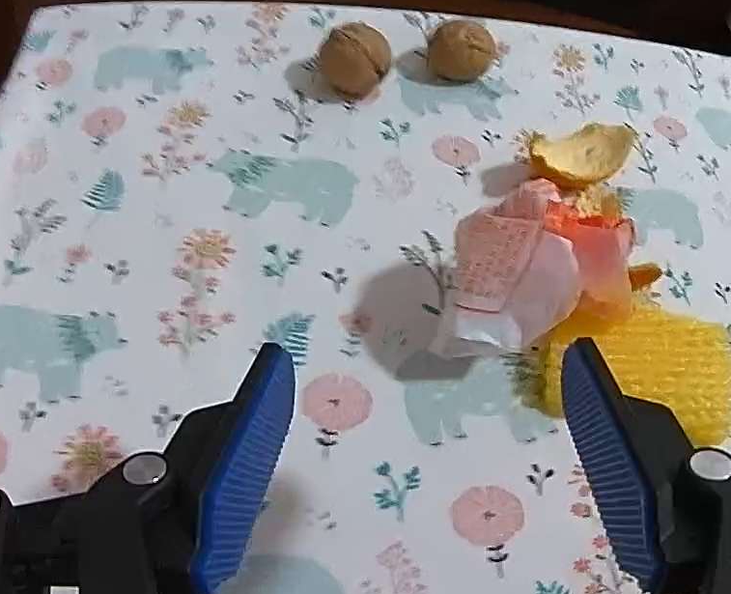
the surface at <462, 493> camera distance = 18.5 cm
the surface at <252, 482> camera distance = 9.7 cm
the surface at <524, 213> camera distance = 18.2 cm
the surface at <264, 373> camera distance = 11.2 cm
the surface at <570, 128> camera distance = 29.2 cm
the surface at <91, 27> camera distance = 29.8 cm
